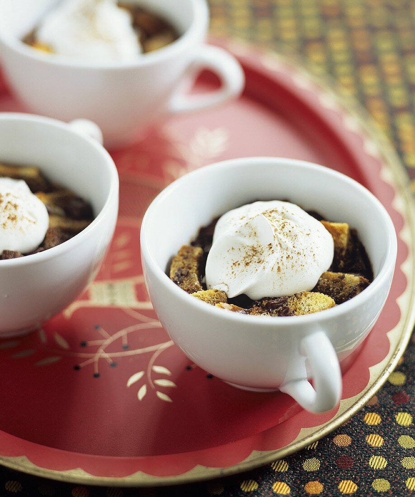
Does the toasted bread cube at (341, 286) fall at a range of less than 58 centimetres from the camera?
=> yes
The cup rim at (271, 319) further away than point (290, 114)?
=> no
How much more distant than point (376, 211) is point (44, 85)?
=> Something like 8.2 centimetres.
